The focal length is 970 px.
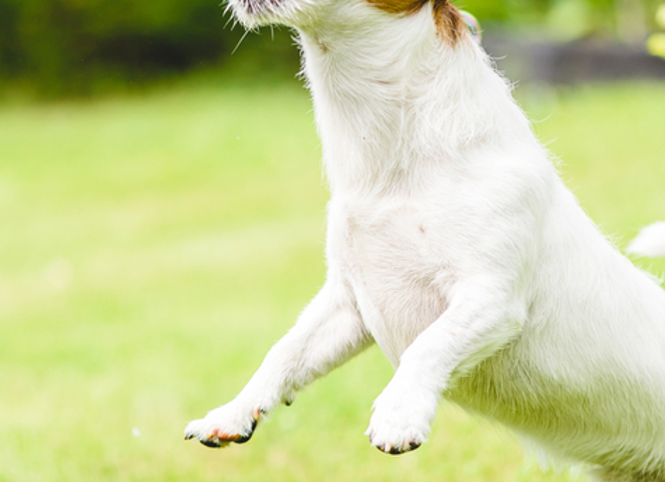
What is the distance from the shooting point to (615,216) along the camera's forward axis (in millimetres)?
7183

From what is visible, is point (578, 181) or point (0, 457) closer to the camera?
point (0, 457)

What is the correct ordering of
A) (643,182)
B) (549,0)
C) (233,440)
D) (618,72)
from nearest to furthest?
(233,440) < (643,182) < (618,72) < (549,0)

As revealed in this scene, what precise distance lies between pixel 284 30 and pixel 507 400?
15952mm

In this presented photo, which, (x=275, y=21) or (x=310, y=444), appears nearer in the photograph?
(x=275, y=21)

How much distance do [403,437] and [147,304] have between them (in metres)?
5.38

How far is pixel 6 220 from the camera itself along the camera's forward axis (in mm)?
10332

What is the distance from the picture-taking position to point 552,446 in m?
2.88

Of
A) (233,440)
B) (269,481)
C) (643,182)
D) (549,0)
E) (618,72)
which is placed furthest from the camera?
(549,0)

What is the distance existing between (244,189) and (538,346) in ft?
27.1

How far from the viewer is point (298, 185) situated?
10.6 meters

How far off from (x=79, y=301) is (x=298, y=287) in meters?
1.79

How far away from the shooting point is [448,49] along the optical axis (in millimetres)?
2762

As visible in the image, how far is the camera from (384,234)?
2.62 meters

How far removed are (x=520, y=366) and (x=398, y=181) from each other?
0.60 m

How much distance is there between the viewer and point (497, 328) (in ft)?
8.02

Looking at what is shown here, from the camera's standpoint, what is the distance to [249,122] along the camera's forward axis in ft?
45.3

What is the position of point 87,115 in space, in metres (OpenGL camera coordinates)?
(-3.90, 1.99, -15.38)

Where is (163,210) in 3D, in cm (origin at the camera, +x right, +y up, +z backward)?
(-181, 32, -1034)

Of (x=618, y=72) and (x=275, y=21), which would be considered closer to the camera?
(x=275, y=21)

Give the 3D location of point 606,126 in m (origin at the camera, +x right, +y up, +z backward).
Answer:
(3.02, 1.26, -10.81)

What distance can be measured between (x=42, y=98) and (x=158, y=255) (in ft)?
30.8

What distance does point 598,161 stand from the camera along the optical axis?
30.9ft
